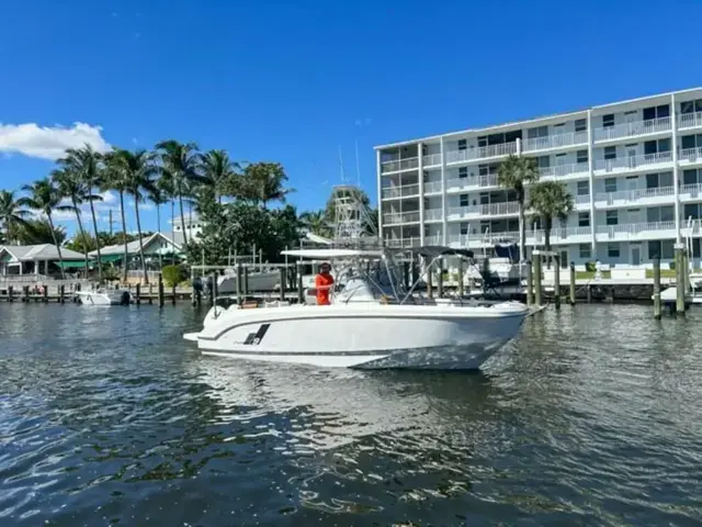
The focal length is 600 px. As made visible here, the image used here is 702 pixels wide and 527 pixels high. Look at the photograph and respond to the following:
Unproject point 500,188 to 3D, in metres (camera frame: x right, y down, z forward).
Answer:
(13.14, -6.60, 52.84)

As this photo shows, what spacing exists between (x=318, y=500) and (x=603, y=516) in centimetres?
302

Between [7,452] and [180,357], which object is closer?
[7,452]

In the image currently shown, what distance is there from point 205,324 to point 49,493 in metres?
9.42

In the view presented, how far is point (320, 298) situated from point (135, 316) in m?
24.9

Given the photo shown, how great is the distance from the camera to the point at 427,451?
824cm

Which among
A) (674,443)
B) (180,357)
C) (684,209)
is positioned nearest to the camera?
(674,443)

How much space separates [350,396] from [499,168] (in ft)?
138

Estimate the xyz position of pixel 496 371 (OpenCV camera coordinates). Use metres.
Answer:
(3.37, 2.51, 13.96)

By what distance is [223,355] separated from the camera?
15.9 m

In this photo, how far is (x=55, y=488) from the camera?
7328mm

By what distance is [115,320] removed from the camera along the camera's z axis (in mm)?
33406

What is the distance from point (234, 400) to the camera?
1168cm

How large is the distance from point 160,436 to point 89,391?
14.3ft

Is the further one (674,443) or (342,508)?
(674,443)

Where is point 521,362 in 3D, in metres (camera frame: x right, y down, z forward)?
(4.35, 2.53, 15.37)

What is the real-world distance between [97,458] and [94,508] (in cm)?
179

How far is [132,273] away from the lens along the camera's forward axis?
65375 millimetres

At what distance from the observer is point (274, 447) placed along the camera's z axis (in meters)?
8.65

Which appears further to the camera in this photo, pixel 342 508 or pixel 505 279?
pixel 505 279

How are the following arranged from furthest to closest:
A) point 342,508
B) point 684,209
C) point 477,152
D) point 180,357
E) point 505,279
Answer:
point 477,152 → point 684,209 → point 505,279 → point 180,357 → point 342,508

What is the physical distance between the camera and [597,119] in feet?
169

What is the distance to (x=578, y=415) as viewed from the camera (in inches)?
389
